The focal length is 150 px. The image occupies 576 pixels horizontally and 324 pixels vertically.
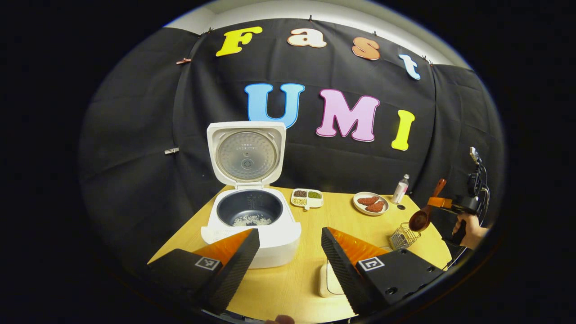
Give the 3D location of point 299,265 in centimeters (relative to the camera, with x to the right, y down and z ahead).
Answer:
(2.9, 32.4, 31.8)

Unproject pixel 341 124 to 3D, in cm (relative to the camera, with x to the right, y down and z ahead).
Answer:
(28.0, -24.5, 70.6)

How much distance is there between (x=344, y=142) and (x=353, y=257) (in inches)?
29.36

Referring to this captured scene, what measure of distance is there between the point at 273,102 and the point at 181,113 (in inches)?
23.62

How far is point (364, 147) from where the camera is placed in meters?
0.733

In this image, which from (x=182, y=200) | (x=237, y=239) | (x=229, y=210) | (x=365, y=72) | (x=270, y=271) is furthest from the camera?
(x=182, y=200)

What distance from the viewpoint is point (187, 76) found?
0.567 meters

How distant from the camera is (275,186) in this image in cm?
84.0

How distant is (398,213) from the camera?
0.534 m

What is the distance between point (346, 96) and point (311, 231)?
0.743m

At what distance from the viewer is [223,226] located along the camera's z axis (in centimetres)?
30.8

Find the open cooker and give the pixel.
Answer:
[252,216]

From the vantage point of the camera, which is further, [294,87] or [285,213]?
[294,87]

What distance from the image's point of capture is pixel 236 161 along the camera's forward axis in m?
0.432

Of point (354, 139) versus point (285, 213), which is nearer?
point (285, 213)

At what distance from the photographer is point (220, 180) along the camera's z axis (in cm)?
44.2

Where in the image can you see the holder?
[403,237]

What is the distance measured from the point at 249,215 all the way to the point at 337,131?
2.052 ft

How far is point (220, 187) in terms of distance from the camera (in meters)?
0.860
